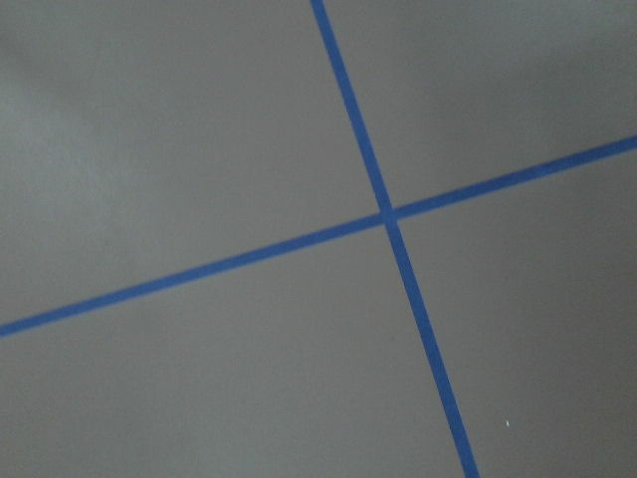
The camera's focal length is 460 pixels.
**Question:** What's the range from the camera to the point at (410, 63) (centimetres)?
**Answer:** That's 37.5 cm.

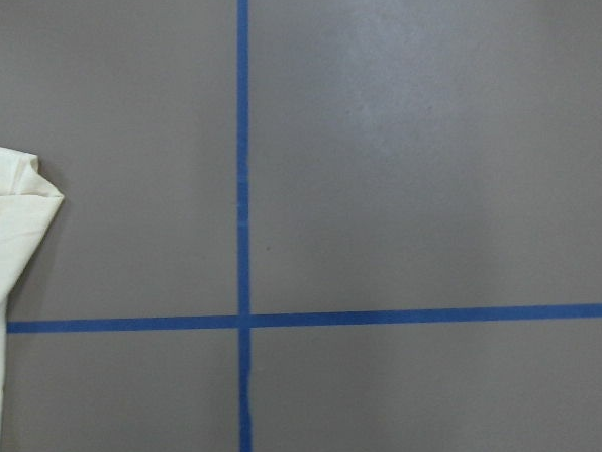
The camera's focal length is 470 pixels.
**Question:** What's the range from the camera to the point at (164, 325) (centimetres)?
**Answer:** That's 38.0 cm.

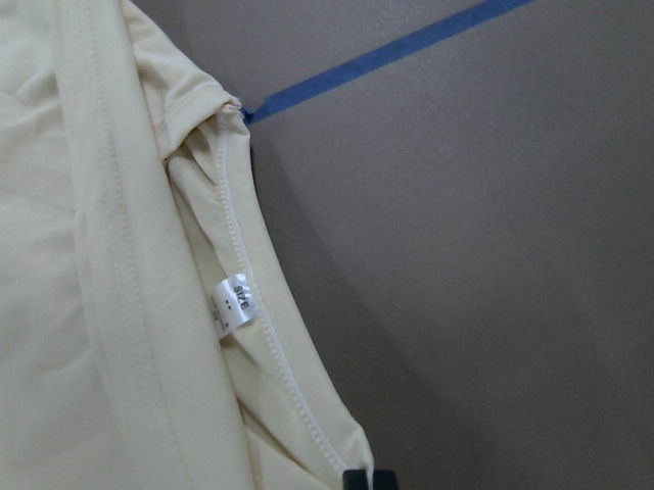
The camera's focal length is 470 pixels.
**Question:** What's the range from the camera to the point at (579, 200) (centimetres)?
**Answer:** That's 19.7 cm.

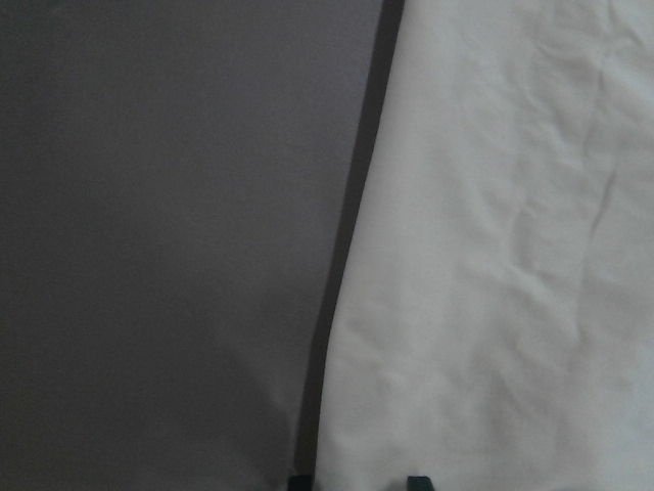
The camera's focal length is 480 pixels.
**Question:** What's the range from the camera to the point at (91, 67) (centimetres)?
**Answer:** That's 14.6 cm.

